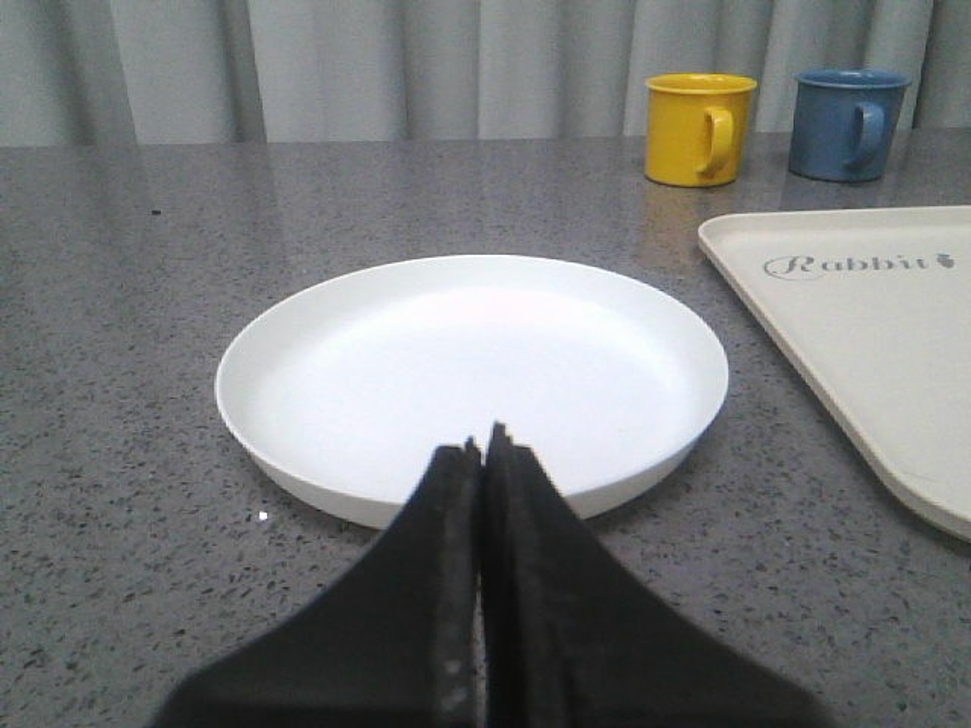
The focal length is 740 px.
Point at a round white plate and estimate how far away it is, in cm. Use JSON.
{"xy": [469, 381], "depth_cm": 29.8}
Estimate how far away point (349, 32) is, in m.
0.665
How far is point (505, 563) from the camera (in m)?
0.092
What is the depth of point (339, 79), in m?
0.683
